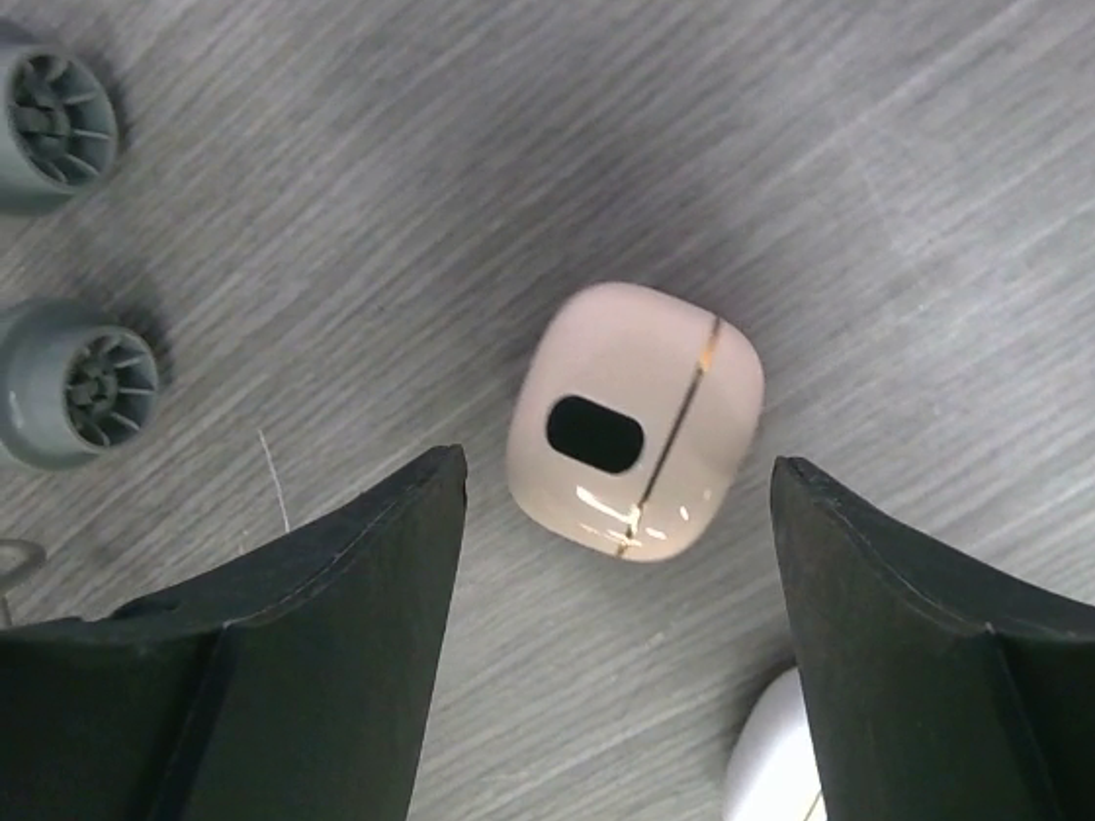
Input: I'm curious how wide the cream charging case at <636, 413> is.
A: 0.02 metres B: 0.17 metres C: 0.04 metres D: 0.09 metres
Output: C
